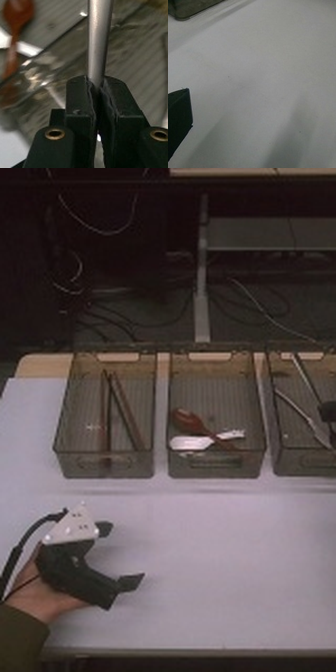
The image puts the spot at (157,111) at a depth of 9.7 inches.
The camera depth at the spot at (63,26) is 12.1 inches.
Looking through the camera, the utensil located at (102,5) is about 3.2 inches away.
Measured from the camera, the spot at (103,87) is 3.7 inches away.
